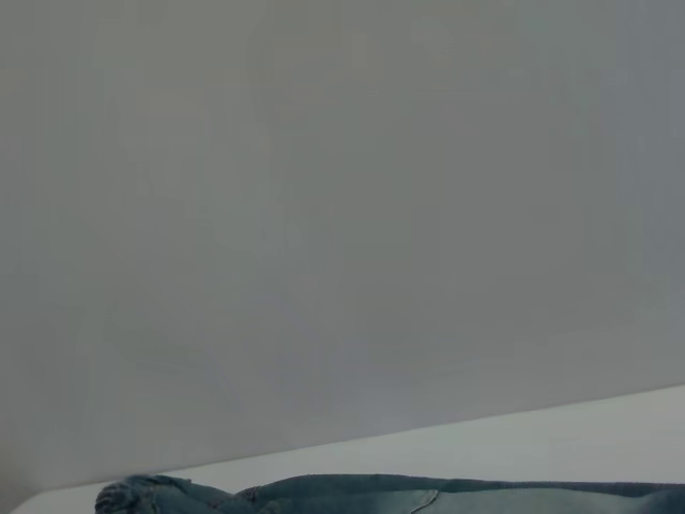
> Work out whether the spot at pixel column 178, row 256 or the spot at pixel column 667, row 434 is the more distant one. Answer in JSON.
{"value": "spot at pixel column 178, row 256"}
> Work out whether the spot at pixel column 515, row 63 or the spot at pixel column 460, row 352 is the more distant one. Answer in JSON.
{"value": "spot at pixel column 460, row 352"}
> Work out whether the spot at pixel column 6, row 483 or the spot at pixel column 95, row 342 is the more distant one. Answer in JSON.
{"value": "spot at pixel column 6, row 483"}
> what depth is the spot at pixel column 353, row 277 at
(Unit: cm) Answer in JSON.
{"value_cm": 48.2}
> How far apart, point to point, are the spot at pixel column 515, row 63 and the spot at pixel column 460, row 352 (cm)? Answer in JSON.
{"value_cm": 21.2}
